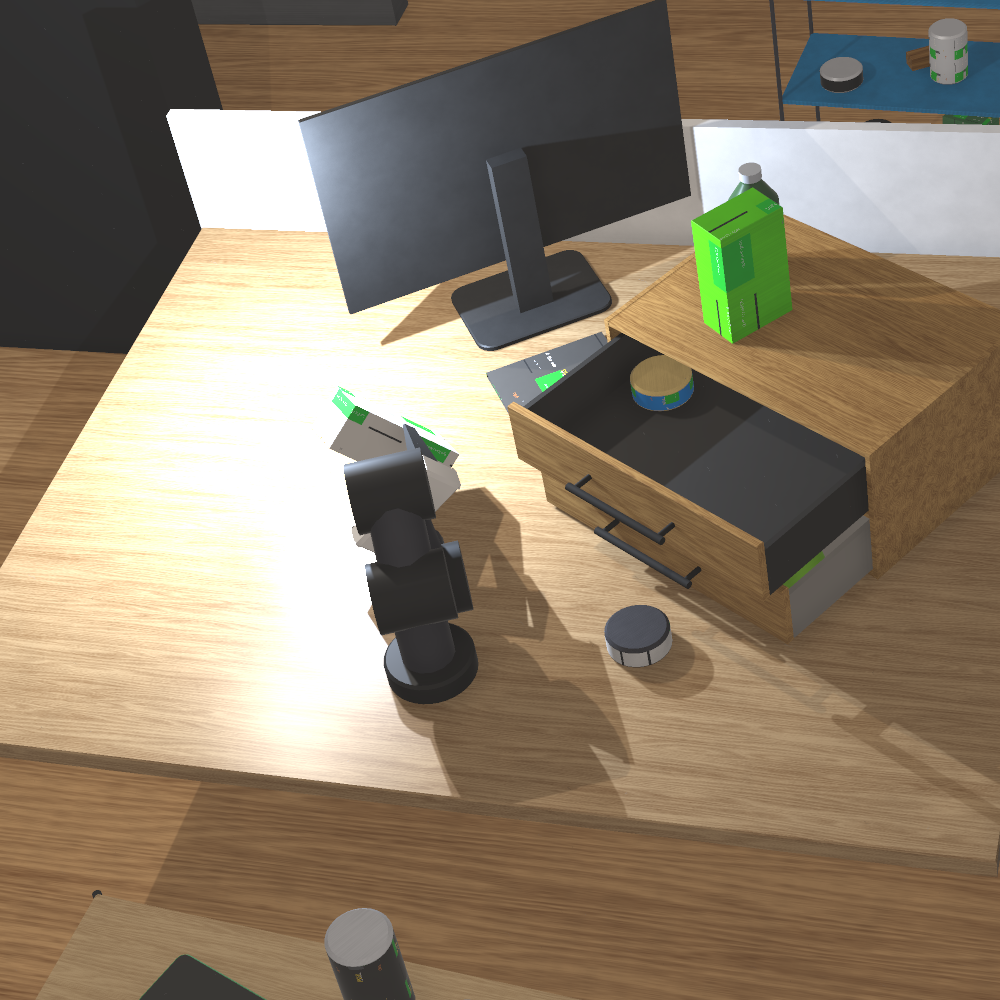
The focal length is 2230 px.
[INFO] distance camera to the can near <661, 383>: 3.02 meters
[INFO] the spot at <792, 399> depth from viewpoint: 2.85 meters
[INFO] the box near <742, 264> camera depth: 2.88 meters
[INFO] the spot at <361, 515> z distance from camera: 2.79 meters
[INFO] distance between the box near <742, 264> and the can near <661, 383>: 0.22 meters
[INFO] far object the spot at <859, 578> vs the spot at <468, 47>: the spot at <468, 47>
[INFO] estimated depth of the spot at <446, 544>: 2.87 meters
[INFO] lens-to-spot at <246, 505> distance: 3.21 meters
